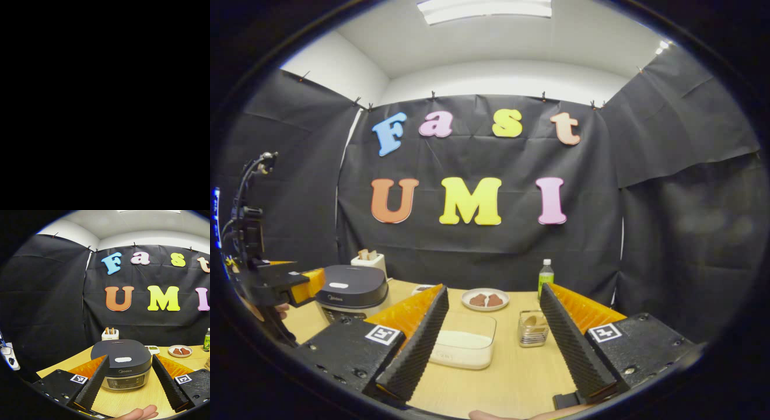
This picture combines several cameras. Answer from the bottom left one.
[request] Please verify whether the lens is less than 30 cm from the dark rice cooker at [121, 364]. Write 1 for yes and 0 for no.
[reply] 1
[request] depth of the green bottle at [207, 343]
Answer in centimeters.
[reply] 33.1 cm
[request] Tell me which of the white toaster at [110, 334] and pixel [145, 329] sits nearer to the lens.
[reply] the white toaster at [110, 334]
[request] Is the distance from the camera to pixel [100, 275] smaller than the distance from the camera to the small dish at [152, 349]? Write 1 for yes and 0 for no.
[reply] 0
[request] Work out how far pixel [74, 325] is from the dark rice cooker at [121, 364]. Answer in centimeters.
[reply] 88.2 cm
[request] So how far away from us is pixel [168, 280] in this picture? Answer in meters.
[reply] 0.743 m
